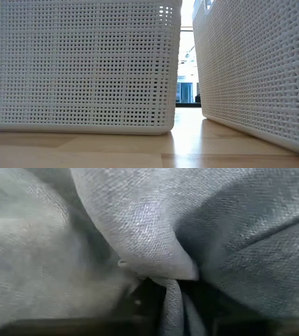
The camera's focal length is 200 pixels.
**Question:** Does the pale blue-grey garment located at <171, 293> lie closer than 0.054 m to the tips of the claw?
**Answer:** Yes.

